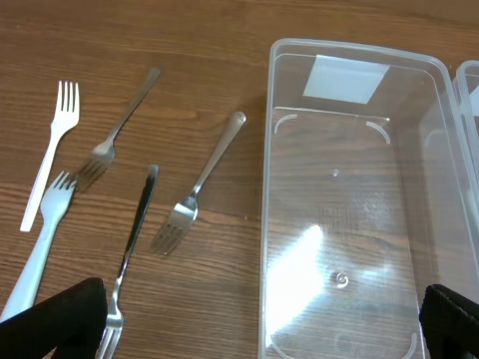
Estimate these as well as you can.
[INFO] sideways offset of the slim white plastic handle at (55, 138) from fingertips: Left: 23.2 centimetres
[INFO] depth at the slim white plastic handle at (55, 138): 35.4 centimetres
[INFO] the white plastic fork at (68, 101) left-right relation to gripper: Left
[INFO] fingertip plane to the white plastic fork at (68, 101): 30.6 centimetres
